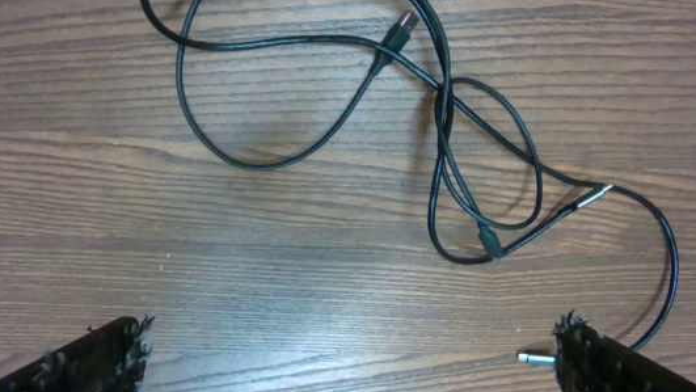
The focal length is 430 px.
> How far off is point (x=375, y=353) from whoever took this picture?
35 cm
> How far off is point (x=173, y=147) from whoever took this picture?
30 cm
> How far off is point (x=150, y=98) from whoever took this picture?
30 cm
